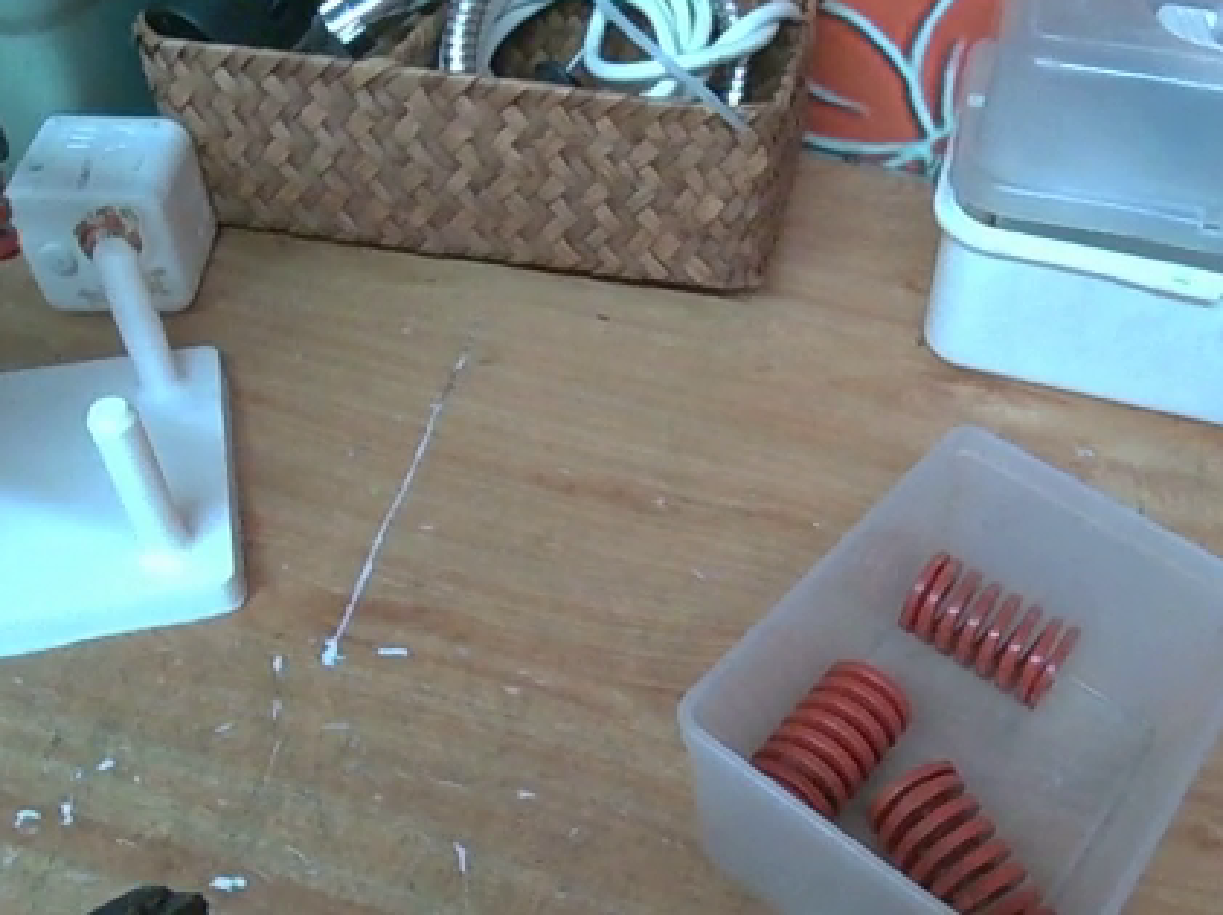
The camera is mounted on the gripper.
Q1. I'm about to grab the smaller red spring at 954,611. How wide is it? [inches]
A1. Probably around 1.1in.

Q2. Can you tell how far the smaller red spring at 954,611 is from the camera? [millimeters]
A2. I'd estimate 357mm.

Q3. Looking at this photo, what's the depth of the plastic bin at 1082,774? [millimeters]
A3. Its depth is about 352mm.

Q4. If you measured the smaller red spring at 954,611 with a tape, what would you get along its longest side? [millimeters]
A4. Around 52mm, longest side.

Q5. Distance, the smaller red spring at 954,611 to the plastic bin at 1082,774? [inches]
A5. My estimate is 2.5in.

